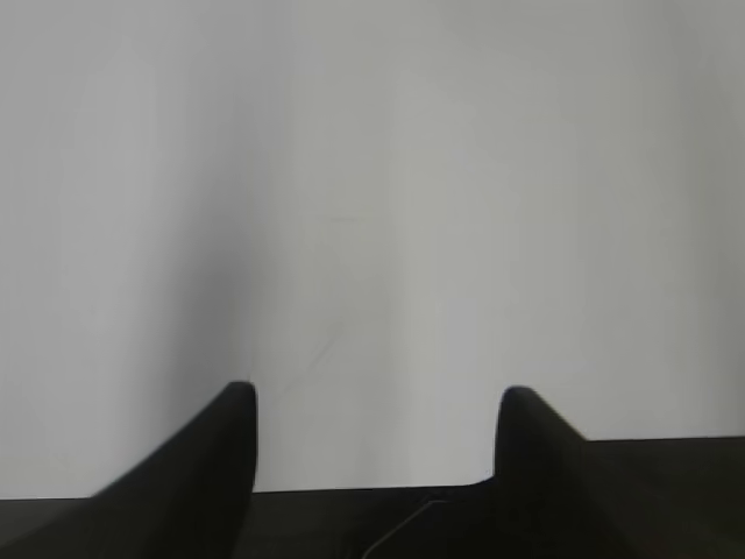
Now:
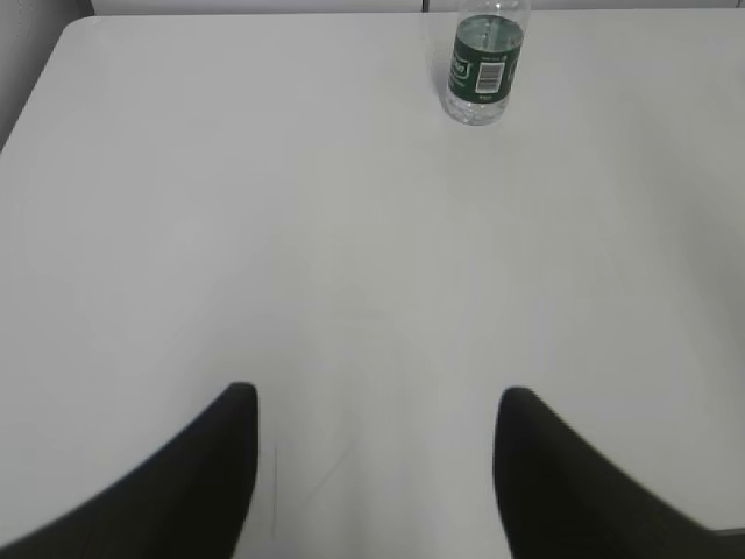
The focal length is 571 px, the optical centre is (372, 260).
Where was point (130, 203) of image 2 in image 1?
[90, 62]
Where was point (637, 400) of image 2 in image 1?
[590, 321]
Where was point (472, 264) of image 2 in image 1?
[456, 166]
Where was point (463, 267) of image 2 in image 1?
[447, 169]
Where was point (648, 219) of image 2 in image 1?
[649, 121]
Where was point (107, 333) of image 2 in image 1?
[82, 224]
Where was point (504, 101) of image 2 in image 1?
out of view
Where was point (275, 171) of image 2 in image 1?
[251, 29]
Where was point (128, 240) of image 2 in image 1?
[92, 112]
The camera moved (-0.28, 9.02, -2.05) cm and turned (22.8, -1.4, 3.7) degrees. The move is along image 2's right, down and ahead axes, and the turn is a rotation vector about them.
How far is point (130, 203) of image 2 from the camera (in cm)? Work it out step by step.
Same point in image 1: (90, 62)
Lens distortion: small
With the camera's turn undone = (90, 62) rotated by (-22.8, 1.4, -3.7) degrees = (116, 314)
Parallax in y = 314 − 203 = 111 px
Pixels from centre = 314 − 260 = 54 px
Depth = (focal length × move down − pixels from centre × move ahead) / parallax = (571 × 9.02 − 54 × (-2.05)) / 111 = (5150.42 − (-110.7)) / 111 = 5261.12 / 111 = 47.4 cm
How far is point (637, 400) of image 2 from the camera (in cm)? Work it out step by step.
Same point in image 1: (590, 321)
Lens distortion: small
With the camera's turn undone = (590, 321) rotated by (-22.8, 1.4, -3.7) degrees = (648, 559)
Parallax in y = 559 − 400 = 159 px
Pixels from centre = 559 − 260 = 299 px
Depth = (focal length × move down − pixels from centre × move ahead) / parallax = (571 × 9.02 − 299 × (-2.05)) / 159 = (5150.42 − (-612.95)) / 159 = 5763.37 / 159 = 36.2 cm
